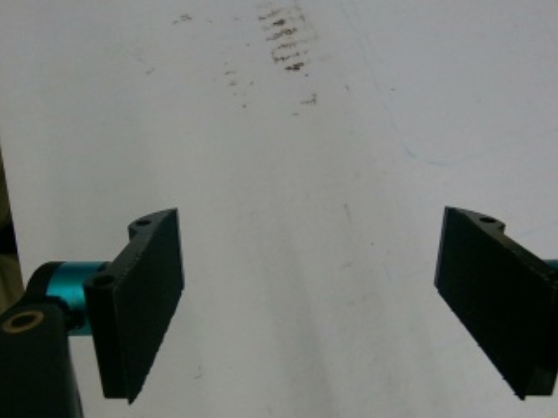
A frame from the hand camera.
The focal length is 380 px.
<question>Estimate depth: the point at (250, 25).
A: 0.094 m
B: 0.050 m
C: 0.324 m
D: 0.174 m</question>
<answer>C</answer>
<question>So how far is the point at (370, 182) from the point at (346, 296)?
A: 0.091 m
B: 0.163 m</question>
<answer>A</answer>
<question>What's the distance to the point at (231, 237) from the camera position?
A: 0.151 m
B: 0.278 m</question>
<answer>B</answer>
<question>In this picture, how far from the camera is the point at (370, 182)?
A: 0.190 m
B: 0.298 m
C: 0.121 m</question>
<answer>B</answer>
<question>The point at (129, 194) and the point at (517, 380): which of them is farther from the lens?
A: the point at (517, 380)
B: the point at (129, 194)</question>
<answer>B</answer>
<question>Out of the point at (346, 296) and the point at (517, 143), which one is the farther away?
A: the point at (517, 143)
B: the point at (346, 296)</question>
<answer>A</answer>
